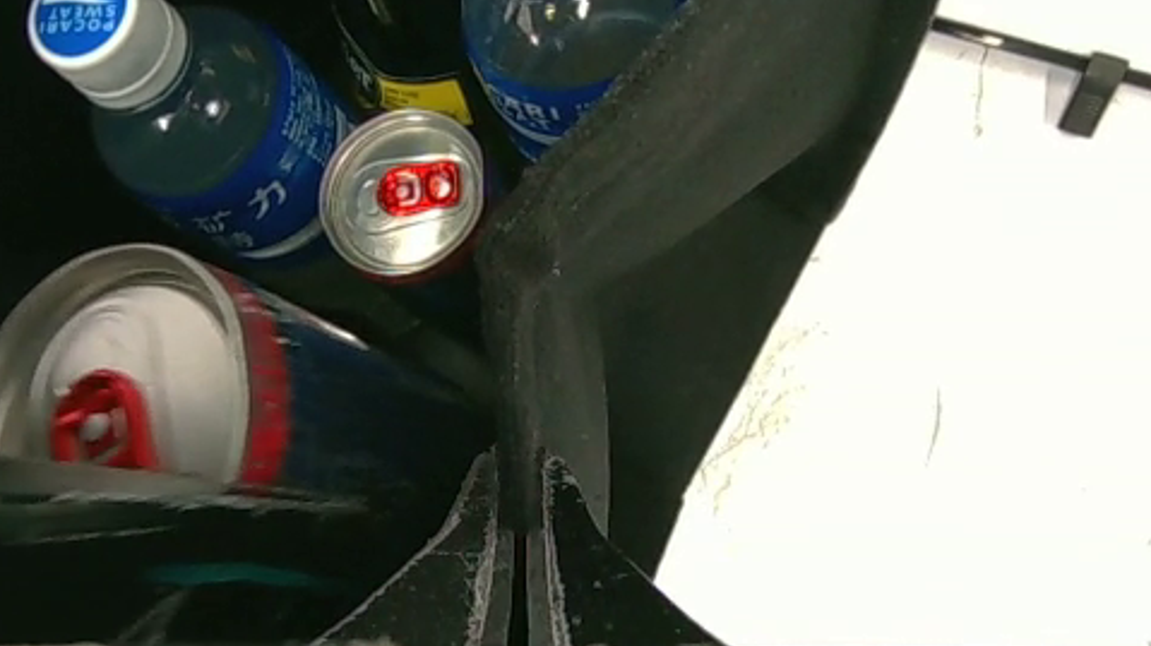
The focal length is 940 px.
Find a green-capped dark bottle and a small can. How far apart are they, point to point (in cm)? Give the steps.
Green-capped dark bottle: at (400, 15), depth: about 27.7 cm
Small can: at (409, 188), depth: about 27.5 cm
Gap across the image: about 5.2 cm
Depth gap = 27.7 - 27.5 = 0.2 cm
Straight-line distance = sqrt(gap across the image^2 + depth gap^2) = sqrt(5.2^2 + 0.2^2) = 5.2 cm
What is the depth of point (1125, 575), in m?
0.329
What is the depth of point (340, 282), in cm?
31.9
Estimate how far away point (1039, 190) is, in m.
0.366
